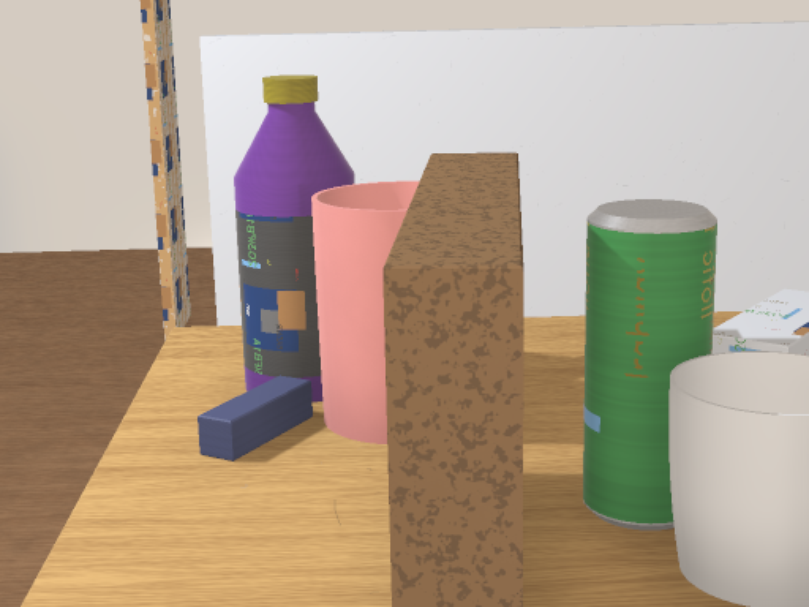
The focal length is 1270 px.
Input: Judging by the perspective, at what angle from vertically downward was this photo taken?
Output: 75 degrees
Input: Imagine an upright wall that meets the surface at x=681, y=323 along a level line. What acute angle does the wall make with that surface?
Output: 0 degrees
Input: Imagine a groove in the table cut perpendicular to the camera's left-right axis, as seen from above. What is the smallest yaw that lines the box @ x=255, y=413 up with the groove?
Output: 30 degrees
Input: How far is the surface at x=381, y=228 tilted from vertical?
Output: 1 degree
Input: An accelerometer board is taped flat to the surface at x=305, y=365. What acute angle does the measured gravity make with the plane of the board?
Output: 0 degrees
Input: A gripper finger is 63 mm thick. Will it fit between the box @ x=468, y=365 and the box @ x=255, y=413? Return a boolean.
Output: True
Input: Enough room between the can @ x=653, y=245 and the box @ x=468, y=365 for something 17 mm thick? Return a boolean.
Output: True
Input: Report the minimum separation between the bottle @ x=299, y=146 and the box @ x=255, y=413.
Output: 15 mm
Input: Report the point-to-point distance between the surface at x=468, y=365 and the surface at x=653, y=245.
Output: 171 mm
